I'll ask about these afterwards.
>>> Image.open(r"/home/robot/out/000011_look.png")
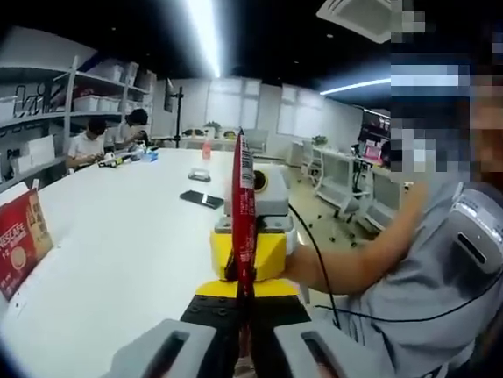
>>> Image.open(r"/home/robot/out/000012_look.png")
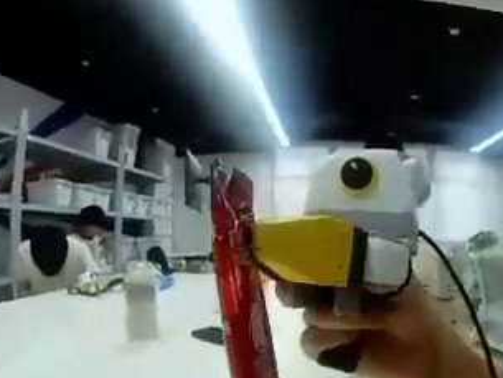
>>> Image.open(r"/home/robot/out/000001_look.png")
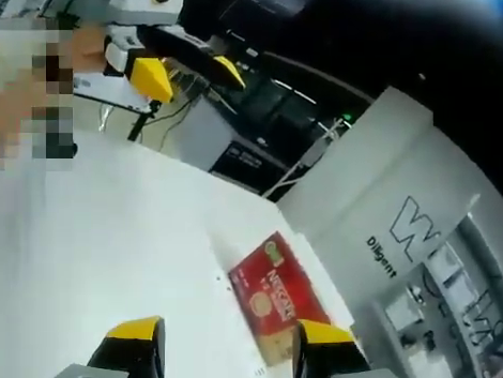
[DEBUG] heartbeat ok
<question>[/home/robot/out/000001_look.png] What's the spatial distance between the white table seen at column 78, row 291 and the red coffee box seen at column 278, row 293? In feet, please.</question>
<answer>1.1</answer>
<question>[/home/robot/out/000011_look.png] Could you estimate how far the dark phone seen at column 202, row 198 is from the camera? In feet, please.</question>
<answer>2.2</answer>
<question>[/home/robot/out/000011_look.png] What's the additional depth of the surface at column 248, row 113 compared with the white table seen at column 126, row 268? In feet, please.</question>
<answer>15.2</answer>
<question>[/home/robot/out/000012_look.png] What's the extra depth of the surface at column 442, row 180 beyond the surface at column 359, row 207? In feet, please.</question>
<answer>15.0</answer>
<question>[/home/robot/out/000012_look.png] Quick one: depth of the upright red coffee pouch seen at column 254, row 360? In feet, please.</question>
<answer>0.3</answer>
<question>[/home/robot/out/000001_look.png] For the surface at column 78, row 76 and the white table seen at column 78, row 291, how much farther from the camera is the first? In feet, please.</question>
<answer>0.7</answer>
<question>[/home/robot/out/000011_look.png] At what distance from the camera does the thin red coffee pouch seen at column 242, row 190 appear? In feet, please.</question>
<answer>0.4</answer>
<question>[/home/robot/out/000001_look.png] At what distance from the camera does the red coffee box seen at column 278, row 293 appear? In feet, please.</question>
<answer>1.3</answer>
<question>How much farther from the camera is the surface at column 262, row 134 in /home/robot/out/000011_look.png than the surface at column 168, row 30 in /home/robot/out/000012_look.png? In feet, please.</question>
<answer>6.0</answer>
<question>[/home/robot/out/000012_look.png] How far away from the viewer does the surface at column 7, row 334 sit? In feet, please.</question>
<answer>2.1</answer>
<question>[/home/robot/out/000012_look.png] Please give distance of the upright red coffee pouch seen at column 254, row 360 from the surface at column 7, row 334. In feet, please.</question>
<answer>2.8</answer>
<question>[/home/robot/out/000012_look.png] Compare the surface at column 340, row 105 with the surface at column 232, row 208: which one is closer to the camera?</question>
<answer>surface at column 232, row 208</answer>
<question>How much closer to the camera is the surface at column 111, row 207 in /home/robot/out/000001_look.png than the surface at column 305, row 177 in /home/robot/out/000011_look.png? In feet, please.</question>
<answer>12.6</answer>
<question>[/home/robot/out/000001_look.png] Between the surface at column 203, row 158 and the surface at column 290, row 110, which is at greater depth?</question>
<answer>surface at column 290, row 110</answer>
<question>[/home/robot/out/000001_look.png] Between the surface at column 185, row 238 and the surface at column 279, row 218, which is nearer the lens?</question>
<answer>surface at column 185, row 238</answer>
